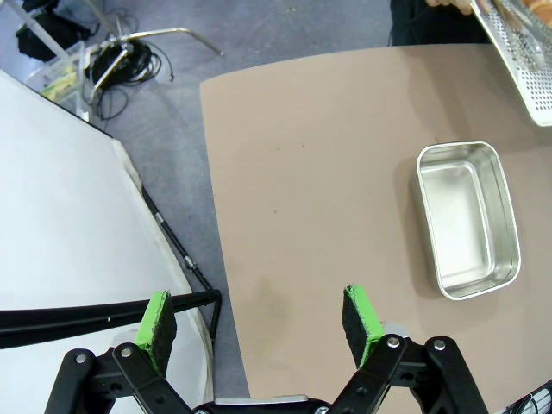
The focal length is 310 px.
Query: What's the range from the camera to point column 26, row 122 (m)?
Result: About 0.818 meters
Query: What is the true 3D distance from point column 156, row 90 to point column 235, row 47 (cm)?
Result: About 49.8 centimeters
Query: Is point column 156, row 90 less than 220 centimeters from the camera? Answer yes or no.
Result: Yes
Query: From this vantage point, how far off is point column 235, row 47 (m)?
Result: About 1.535 meters
